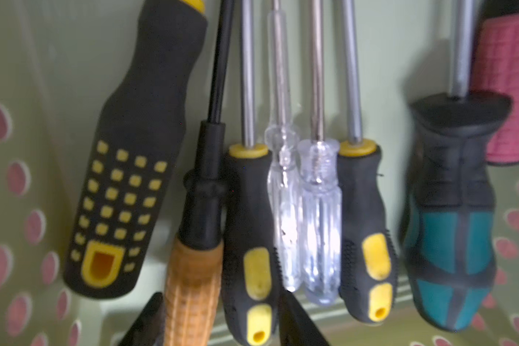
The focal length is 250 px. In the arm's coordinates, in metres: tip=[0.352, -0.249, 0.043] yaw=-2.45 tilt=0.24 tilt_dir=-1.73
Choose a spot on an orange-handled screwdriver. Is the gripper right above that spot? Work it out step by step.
Orange-handled screwdriver: at (190, 298)
Going straight down, the gripper lands at: (225, 293)
Gap right in the picture ≈ -0.013 m
Gap up in the picture ≈ 0.002 m
Picture right, in the arm's axes = (cos(yaw), sin(yaw)) = (cos(-2.45), sin(-2.45)) = (-0.770, -0.638)
Picture up, in the arm's axes = (-sin(yaw), cos(yaw)) = (0.638, -0.770)
Move = gap right × picture right + gap up × picture up = -0.013 × (-0.770, -0.638) + 0.002 × (0.638, -0.770) = (0.011, 0.007) m
Goal = tip + move = (0.352, -0.249) + (0.011, 0.007) = (0.363, -0.242) m
Length of the move = √(0.011² + 0.007²) = 0.013 m
Lined up (within 0.02 m)? 0.013 < 0.02, so yes
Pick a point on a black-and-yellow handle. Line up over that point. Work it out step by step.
Black-and-yellow handle: at (252, 276)
Going straight down, the gripper lands at: (225, 293)
Gap right in the picture ≈ 0.011 m
Gap up in the picture ≈ 0.007 m
Picture right, in the arm's axes = (cos(yaw), sin(yaw)) = (cos(-2.45), sin(-2.45)) = (-0.770, -0.638)
Picture up, in the arm's axes = (-sin(yaw), cos(yaw)) = (0.638, -0.770)
Move = gap right × picture right + gap up × picture up = 0.011 × (-0.770, -0.638) + 0.007 × (0.638, -0.770) = (-0.004, -0.012) m
Goal = tip + move = (0.352, -0.249) + (-0.004, -0.012) = (0.348, -0.261) m
Length of the move = √((-0.004)² + (-0.012)²) = 0.013 m
Lined up before the move (within 0.02 m)? 0.013 < 0.02, so yes
